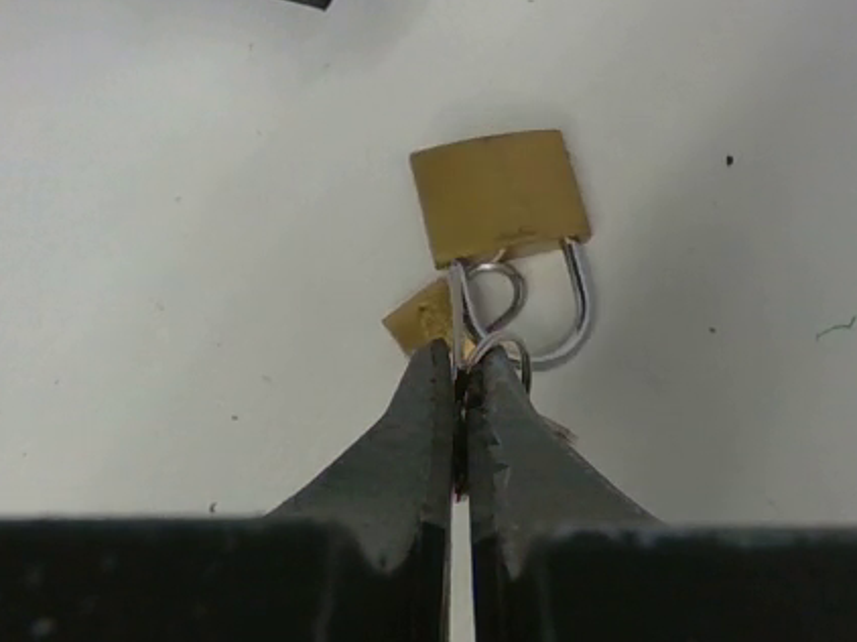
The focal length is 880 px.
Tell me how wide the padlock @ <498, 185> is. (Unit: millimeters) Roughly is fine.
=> 65 millimeters
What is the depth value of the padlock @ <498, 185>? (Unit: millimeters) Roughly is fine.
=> 371 millimeters
